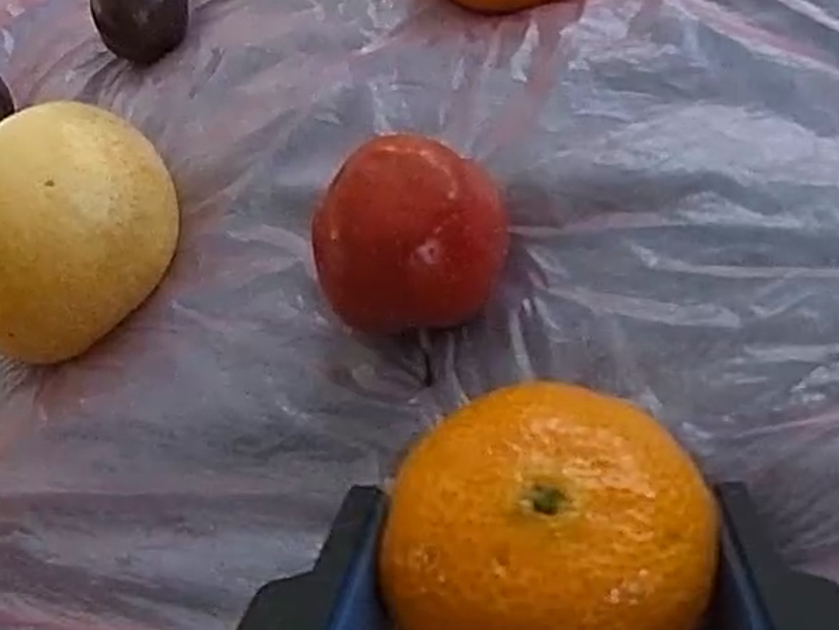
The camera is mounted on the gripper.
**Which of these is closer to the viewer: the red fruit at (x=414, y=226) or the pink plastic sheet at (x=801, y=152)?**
the red fruit

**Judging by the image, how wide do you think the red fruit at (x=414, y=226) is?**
1.2 inches

